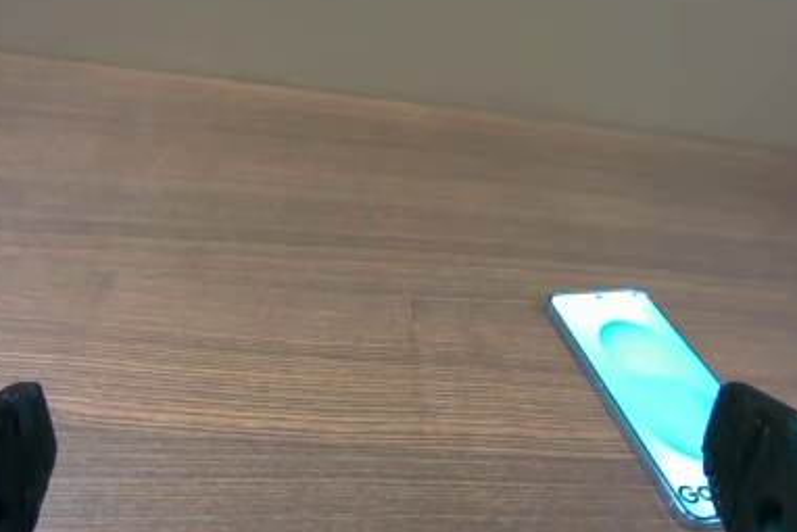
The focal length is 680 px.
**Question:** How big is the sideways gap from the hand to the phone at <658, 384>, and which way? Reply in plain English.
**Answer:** I need to move sideways to line up with the phone at <658, 384>, and the move is 14.1 cm right.

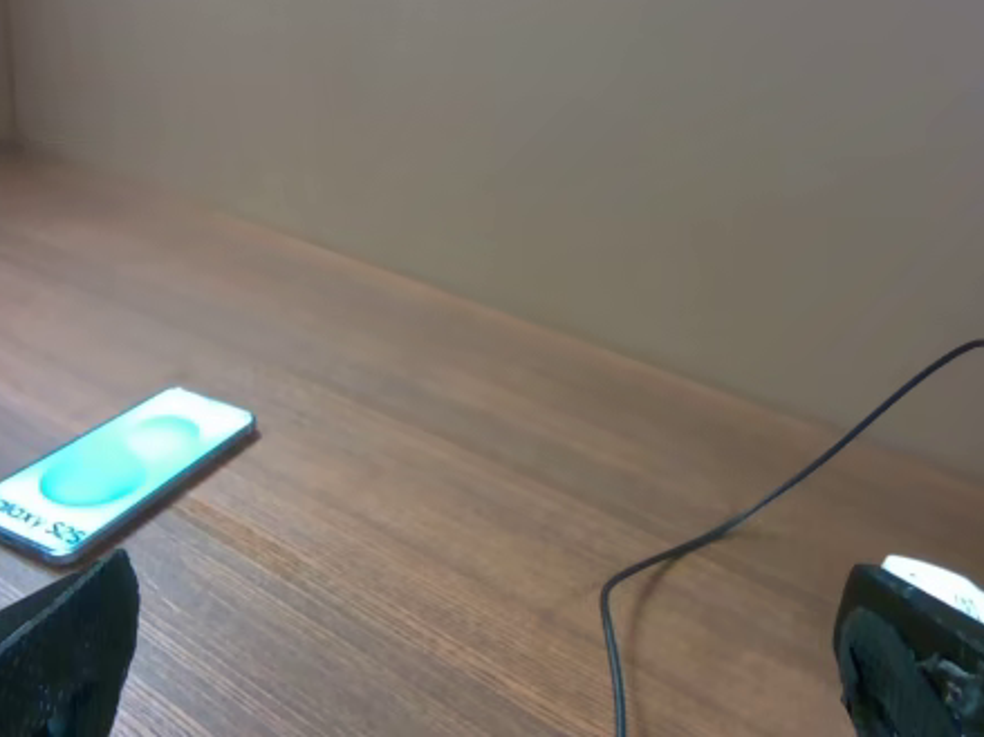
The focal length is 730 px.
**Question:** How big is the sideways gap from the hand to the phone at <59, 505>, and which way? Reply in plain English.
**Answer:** I need to move sideways to line up with the phone at <59, 505>, and the move is 21.1 cm left.

